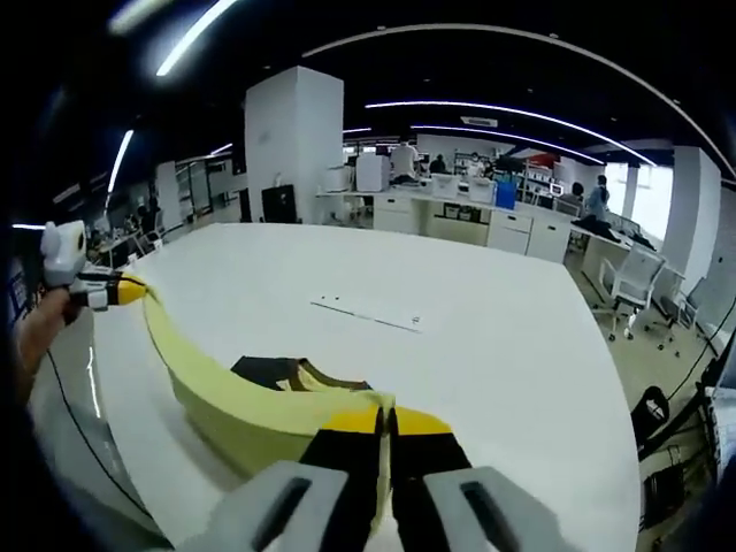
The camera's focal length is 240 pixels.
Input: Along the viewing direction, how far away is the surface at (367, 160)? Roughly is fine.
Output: 2.2 meters.
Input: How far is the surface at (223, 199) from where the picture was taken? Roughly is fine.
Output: 5.2 meters.
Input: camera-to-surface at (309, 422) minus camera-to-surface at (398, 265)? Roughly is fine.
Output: -0.6 meters.
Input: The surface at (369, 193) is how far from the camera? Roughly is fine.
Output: 2.3 meters.
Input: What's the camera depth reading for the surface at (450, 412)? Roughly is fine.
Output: 0.3 meters.
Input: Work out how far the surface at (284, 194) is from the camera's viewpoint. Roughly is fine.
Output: 2.5 meters.
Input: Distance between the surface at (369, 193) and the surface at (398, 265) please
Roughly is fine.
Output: 1.8 meters.
